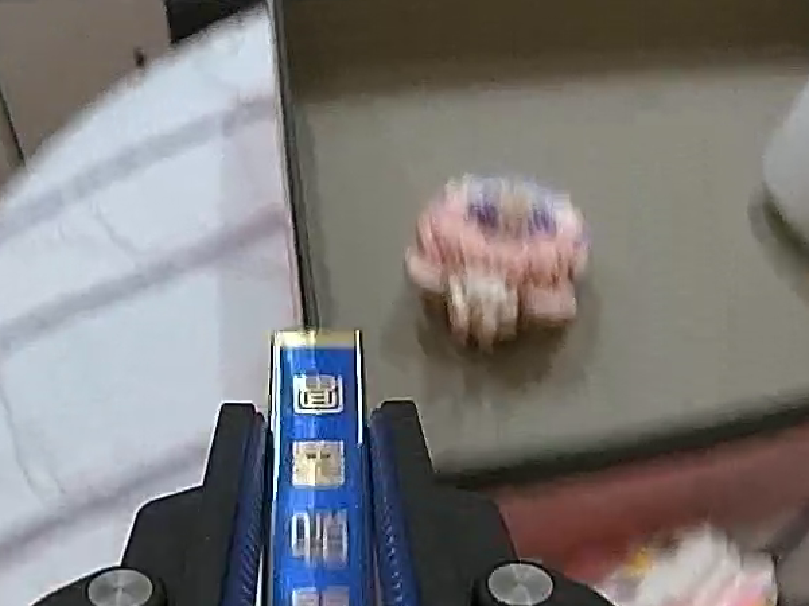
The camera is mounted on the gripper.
Is the pink round trinket at (497, 257) narrower than a width of 1 inch? Format: JSON
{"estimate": false}
Would a person carrying the pink round trinket at (497, 257) over to the slim blue-and-gold box at (318, 540) have to move it toward the right or the left side of the photo? Format: JSON
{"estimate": "left"}
Which way, left or right, should the slim blue-and-gold box at (318, 540) be dragged across the image to reach the grey tray at (706, 392)? Format: JSON
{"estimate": "right"}
If the robot picked up the grey tray at (706, 392) and carried it to the slim blue-and-gold box at (318, 540), would that object end up farther from the camera or closer to it than where it started? Format: JSON
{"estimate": "closer"}
Which direction in the image, down or up, should the slim blue-and-gold box at (318, 540) be moved toward the pink round trinket at (497, 257)? Format: JSON
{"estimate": "up"}
